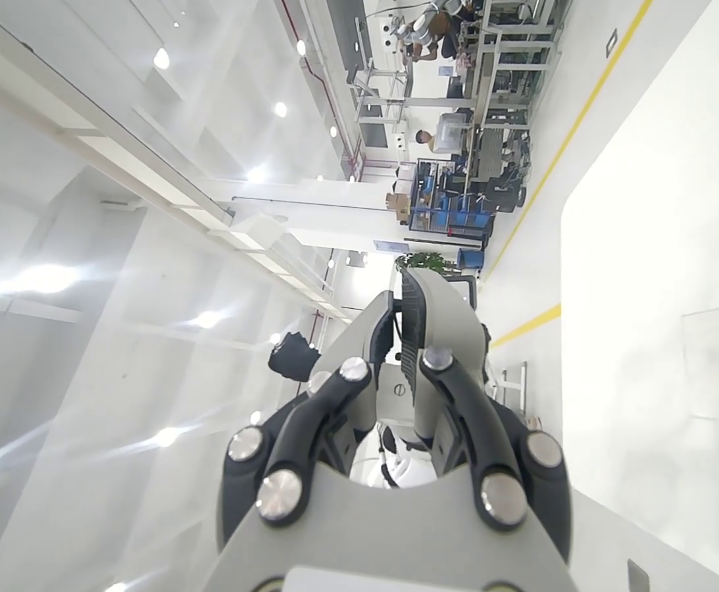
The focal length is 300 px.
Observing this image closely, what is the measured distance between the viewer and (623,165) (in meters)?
0.428

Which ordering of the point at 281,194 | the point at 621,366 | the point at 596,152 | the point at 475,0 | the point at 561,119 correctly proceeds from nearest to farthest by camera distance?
the point at 621,366, the point at 596,152, the point at 561,119, the point at 475,0, the point at 281,194

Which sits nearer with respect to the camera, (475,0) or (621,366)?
(621,366)

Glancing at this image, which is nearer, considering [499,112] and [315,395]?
[315,395]

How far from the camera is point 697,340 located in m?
0.261

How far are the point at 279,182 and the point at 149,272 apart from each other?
306.8cm

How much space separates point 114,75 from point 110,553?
602.8cm

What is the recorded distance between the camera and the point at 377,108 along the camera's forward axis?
449.7 centimetres

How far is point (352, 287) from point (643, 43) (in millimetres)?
7284

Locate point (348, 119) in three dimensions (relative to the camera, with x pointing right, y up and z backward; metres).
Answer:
(-0.205, 4.347, -7.134)

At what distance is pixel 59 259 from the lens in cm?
441.0

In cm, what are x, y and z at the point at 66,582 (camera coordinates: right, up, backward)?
(-340.0, -336.4, -392.9)

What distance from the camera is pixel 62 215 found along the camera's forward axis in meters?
4.362

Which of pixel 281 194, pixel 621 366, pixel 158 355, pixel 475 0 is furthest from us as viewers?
pixel 281 194

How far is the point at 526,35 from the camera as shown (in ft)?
9.765

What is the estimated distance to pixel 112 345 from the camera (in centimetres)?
456.0

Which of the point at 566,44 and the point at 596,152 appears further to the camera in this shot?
the point at 566,44

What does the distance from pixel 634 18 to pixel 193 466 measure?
24.026 feet

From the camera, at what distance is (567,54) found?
2543 millimetres

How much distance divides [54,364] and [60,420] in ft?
2.316

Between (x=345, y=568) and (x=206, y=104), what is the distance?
599.7cm

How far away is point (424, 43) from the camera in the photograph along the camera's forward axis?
3.134 meters

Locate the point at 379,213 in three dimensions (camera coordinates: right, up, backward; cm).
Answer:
(47.5, 172.5, -606.3)
